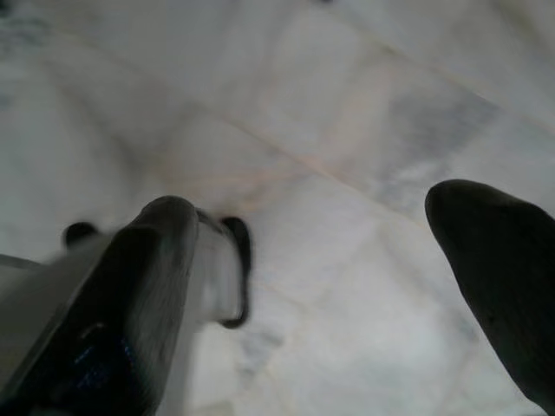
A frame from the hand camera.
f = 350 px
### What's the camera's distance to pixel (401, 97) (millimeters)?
Pixel (401, 97) lies at roughly 615 millimeters from the camera.

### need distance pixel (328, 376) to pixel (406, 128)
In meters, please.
Pixel (328, 376) and pixel (406, 128) are 0.461 meters apart.

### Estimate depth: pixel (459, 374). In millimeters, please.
The depth of pixel (459, 374) is 608 millimeters.

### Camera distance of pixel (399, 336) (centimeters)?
The camera sees pixel (399, 336) at a depth of 61.3 centimeters.

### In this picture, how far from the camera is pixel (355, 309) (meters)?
The estimated depth of pixel (355, 309) from the camera is 0.617 meters.

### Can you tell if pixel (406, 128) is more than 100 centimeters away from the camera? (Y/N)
N.

